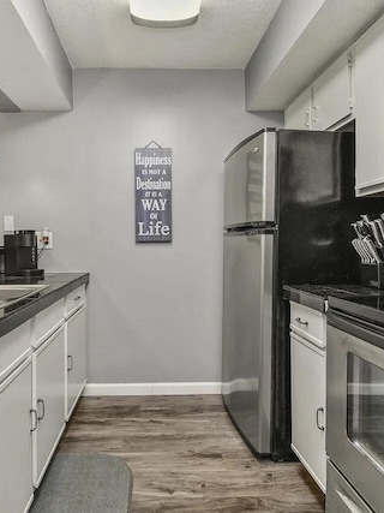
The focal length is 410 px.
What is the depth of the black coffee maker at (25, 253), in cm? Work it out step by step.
Opposite edges: (22, 229), (22, 275)
Physical size across the view ≈ 29.9 cm
Size in the image = 275 - 229 = 46 px
Distance from the camera = focal length × physical size / size in the image = 410 × 29.9 / 46 = 266.5 cm
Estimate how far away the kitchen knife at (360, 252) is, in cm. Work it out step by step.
Opposite edges: (354, 238), (364, 263)
Physical size across the view ≈ 12.6 cm
Size in the image = √((364 - 354)² + (263 - 238)²) = 27 px
Distance from the camera = focal length × physical size / size in the image = 410 × 12.6 / 27 = 191.3 cm
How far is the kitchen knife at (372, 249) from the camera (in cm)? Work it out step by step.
Opposite edges: (366, 235), (378, 264)
Physical size across the view ≈ 13.5 cm
Size in the image = √((378 - 366)² + (264 - 235)²) = 31 px
Distance from the camera = focal length × physical size / size in the image = 410 × 13.5 / 31 = 178.5 cm
